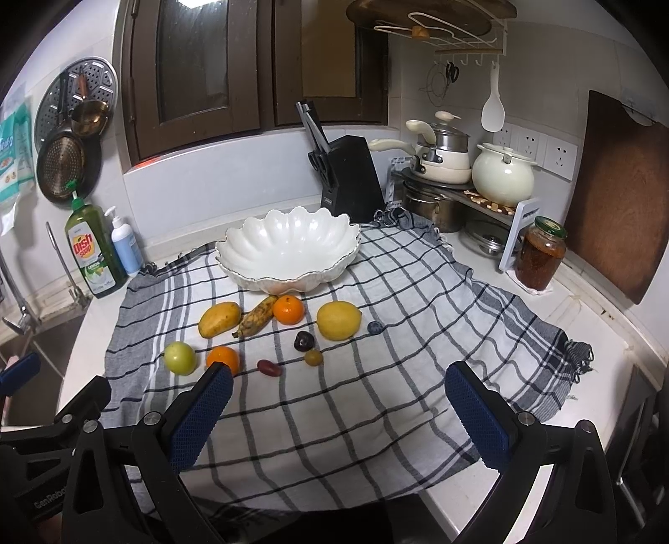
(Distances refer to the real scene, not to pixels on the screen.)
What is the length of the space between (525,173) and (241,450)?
0.699m

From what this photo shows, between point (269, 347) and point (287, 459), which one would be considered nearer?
point (287, 459)

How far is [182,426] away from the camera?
0.063 meters

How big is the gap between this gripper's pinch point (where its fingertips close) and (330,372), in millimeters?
210

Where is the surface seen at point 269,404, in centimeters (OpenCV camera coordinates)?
(-8.4, 14.3, 28.6)

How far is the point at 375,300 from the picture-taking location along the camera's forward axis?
1.434ft

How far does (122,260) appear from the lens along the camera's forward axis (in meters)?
0.469

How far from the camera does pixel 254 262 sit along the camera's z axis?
52.1cm

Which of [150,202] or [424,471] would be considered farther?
[150,202]

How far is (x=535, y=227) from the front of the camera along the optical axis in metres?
0.412

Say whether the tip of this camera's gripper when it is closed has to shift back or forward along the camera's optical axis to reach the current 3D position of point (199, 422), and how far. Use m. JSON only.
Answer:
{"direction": "back", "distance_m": 0.056}

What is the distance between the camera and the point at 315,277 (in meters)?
0.393

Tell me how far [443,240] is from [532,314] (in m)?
0.289

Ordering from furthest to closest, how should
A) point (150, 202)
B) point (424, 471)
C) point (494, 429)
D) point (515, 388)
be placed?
point (150, 202) > point (515, 388) > point (424, 471) > point (494, 429)

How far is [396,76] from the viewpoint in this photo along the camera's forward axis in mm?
572

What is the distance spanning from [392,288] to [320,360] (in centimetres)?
20.1

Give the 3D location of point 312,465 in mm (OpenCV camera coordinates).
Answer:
(-27, 189, 227)

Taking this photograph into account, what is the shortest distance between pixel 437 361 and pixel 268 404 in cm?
23.2

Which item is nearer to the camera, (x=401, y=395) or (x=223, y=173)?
(x=401, y=395)

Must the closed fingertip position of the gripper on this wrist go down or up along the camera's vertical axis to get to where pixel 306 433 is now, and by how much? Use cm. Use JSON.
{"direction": "down", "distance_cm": 12.8}

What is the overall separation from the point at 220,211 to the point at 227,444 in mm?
554

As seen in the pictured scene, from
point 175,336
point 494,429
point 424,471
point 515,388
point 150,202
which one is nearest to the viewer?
point 494,429

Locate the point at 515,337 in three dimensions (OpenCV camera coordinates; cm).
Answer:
(29.3, 8.3, 35.0)

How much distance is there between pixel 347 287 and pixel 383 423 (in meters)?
0.256

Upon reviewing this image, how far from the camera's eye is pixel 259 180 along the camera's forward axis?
601mm

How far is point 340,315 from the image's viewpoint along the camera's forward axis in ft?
1.136

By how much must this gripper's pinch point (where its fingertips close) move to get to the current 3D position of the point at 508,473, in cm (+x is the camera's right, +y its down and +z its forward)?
(4.2, 1.1, -8.7)
